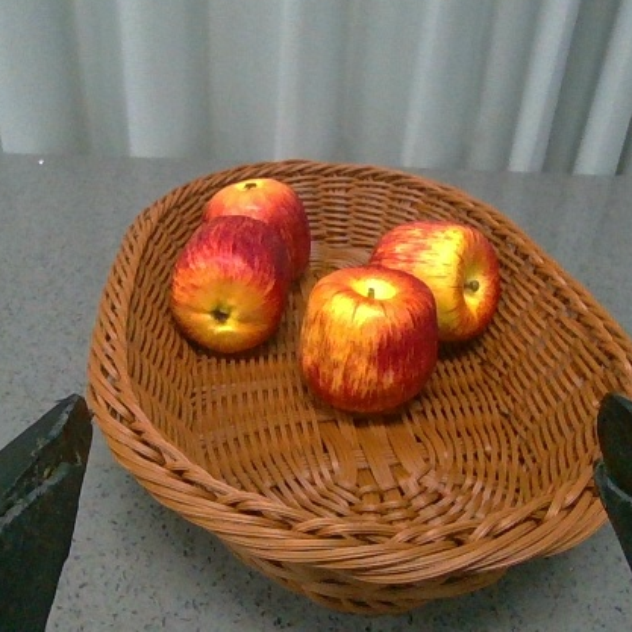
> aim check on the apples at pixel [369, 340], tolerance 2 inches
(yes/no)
no
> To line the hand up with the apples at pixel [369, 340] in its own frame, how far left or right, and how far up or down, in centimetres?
3.1 right, then 8.9 down
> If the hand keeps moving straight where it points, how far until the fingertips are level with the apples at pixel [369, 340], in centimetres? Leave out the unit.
14.1
